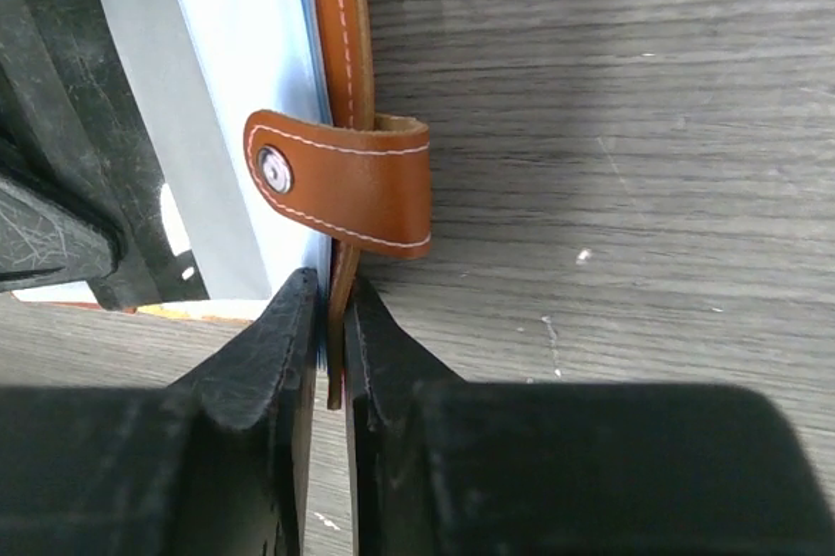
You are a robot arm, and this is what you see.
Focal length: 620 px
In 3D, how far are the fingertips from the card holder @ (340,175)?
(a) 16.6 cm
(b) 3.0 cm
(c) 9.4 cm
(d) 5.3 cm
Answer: (d) 5.3 cm
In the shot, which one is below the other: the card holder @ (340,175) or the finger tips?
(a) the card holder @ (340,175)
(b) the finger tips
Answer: (b) the finger tips
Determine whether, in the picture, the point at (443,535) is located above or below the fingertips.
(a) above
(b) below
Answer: (b) below
